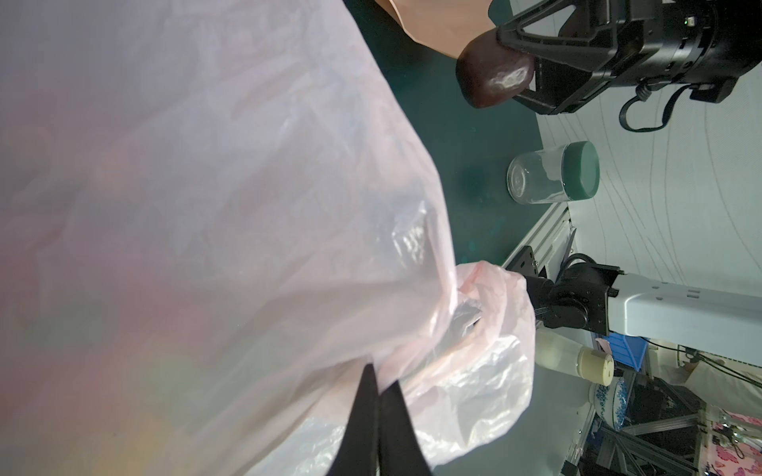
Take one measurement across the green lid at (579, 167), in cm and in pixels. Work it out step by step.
Real span ≈ 7.9 cm
Edge pixels: (578, 142), (582, 199)
Apparent span = sqrt((582 - 578)^2 + (199 - 142)^2) = 57 px
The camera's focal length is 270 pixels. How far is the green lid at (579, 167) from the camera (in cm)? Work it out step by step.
Depth = focal length * real span / apparent span = 270 * 7.9 / 57 = 37.4 cm
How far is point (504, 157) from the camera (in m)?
0.467
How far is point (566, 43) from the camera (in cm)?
20.6
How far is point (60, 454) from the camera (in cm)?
16.8
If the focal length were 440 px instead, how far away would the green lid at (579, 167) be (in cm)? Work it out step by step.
Depth = focal length * real span / apparent span = 440 * 7.9 / 57 = 61.0 cm
